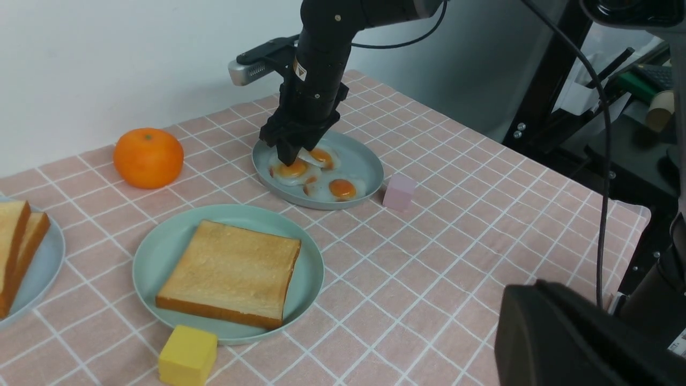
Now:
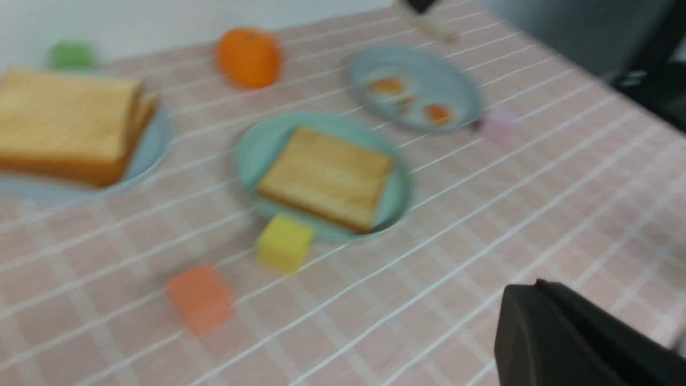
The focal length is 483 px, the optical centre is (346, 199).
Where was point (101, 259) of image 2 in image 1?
out of view
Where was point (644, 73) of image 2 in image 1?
[523, 126]
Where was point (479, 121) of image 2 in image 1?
[382, 191]
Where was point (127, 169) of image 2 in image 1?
[12, 302]
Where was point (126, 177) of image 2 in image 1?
[10, 311]
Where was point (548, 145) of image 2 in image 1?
[447, 205]
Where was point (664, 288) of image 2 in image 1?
hidden
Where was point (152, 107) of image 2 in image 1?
[41, 227]
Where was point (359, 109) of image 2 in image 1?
[263, 196]
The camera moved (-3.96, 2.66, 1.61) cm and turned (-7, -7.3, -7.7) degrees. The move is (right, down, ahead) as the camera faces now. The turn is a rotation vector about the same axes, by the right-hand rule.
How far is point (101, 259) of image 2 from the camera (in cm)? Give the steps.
In image 1: out of view, so can't triangulate
Depth ≈ 40.7 cm
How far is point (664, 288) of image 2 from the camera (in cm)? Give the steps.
In image 1: hidden, so can't triangulate
Depth ≈ 56.6 cm
